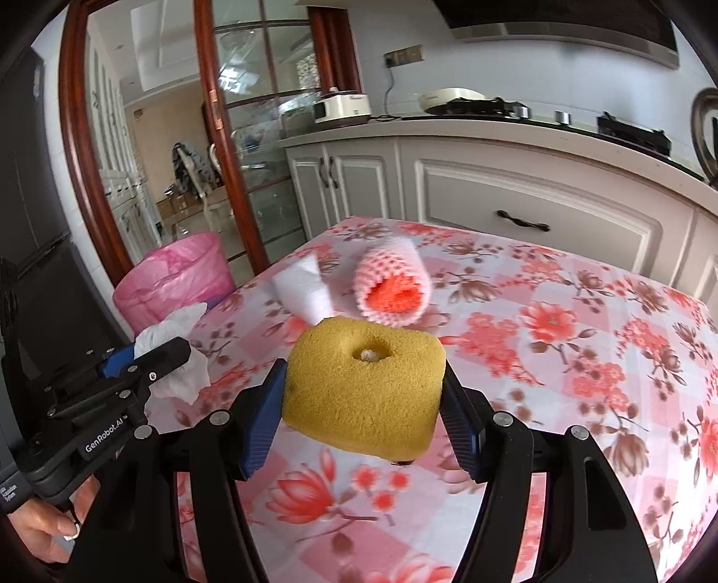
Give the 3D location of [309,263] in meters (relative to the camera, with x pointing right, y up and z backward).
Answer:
(-0.068, 0.042, -0.348)

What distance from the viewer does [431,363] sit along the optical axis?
0.102 meters

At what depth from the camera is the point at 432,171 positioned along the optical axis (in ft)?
2.109

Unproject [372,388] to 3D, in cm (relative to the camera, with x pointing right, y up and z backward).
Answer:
(0.4, -3.3, -9.6)

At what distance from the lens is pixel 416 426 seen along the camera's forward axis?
0.282 feet

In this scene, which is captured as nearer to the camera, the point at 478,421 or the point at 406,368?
the point at 478,421

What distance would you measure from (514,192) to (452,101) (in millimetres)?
401

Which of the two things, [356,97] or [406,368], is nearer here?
[406,368]

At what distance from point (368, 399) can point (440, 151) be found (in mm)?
654

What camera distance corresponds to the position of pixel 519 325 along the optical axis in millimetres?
269

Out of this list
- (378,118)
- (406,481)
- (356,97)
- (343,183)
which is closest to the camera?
(406,481)

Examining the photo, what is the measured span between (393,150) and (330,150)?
0.327 meters

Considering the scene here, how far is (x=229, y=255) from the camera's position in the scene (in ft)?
7.112

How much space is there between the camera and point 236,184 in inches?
48.21

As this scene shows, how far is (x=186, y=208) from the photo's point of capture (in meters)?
4.409

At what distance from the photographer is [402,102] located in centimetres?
116.6

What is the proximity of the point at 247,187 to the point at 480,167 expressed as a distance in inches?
48.26

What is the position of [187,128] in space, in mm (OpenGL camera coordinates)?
(-3452, 3307, -3884)

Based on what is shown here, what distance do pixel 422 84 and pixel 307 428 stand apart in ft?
4.751

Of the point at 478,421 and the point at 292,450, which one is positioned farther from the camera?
the point at 292,450

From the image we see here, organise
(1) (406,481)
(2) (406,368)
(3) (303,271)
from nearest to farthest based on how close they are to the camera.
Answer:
(2) (406,368)
(1) (406,481)
(3) (303,271)

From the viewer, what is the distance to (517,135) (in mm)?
397

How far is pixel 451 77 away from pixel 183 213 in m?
5.025
